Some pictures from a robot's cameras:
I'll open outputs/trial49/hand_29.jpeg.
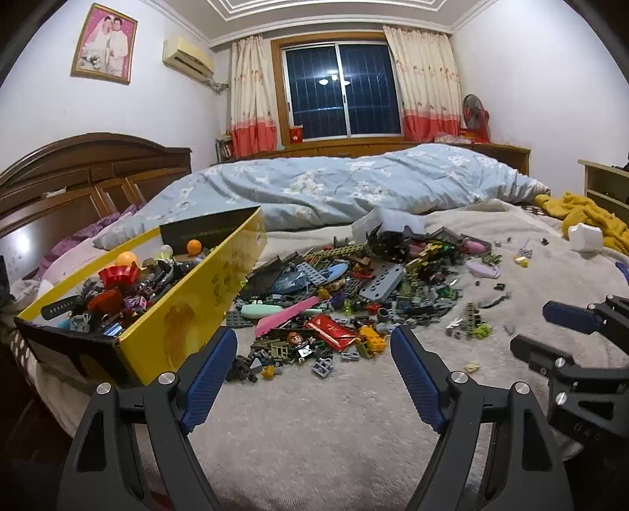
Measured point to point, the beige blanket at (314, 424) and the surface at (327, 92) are 125.8 inches apart.
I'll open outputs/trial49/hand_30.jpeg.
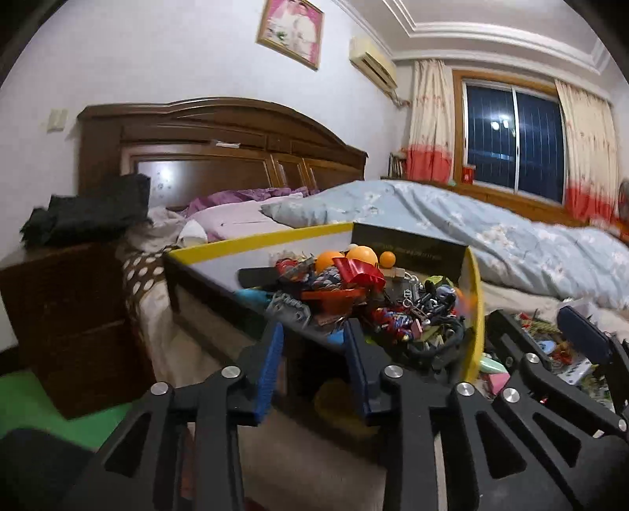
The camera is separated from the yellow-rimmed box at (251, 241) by 14.6 inches.
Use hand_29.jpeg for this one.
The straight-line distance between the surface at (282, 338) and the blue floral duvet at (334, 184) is 23.7 inches.
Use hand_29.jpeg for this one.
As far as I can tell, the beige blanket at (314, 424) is 6.1 inches from the camera.
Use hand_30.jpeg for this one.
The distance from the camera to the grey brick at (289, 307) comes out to 8.6 inches.
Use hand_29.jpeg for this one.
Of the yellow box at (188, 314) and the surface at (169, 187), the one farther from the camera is the surface at (169, 187).
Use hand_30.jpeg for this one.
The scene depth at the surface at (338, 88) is 61.9 inches.
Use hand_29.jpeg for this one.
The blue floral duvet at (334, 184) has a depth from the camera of 29.0 inches.
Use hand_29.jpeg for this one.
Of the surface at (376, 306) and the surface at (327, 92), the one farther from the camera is the surface at (327, 92).
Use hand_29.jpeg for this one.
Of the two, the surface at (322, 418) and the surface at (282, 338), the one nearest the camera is the surface at (322, 418).
